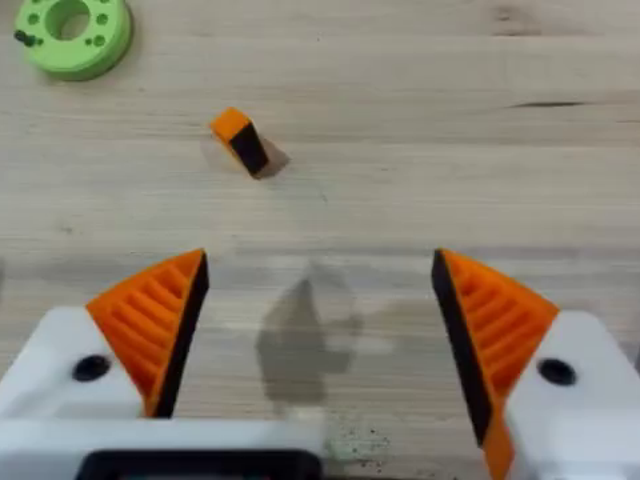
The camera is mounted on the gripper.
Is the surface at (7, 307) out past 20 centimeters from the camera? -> Yes.
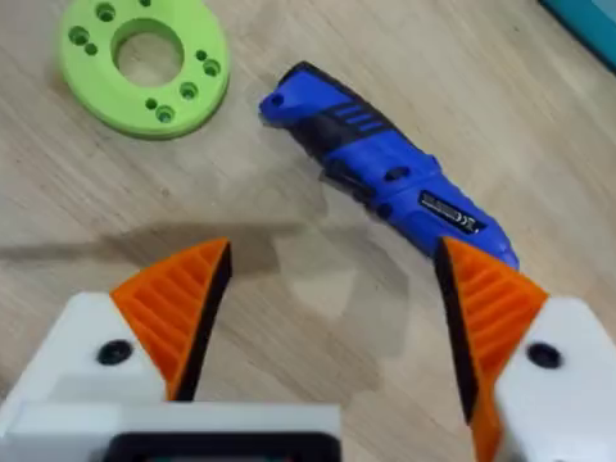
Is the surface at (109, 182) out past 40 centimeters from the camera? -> No.
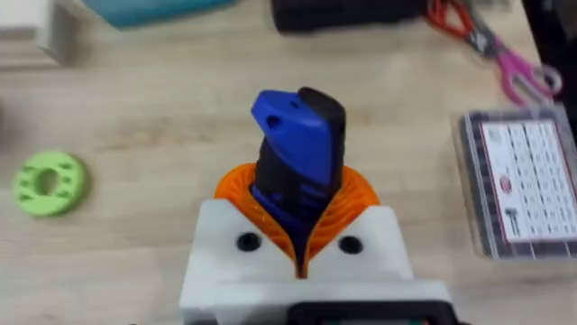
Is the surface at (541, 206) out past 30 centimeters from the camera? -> Yes.
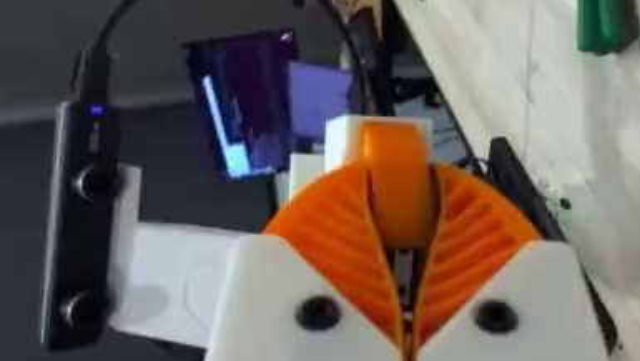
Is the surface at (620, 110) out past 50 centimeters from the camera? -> No.
